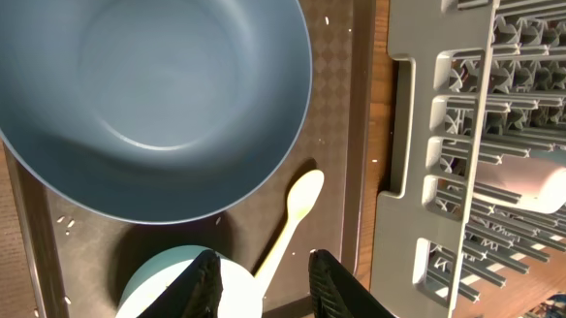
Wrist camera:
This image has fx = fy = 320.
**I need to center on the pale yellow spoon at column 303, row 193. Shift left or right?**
That's right.

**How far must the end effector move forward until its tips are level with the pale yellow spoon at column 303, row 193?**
Approx. 18.9 cm.

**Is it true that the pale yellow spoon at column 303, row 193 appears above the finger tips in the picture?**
Yes.

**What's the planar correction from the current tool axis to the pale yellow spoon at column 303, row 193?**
It's 4.1 cm to the right and 9.7 cm down in the gripper's frame.

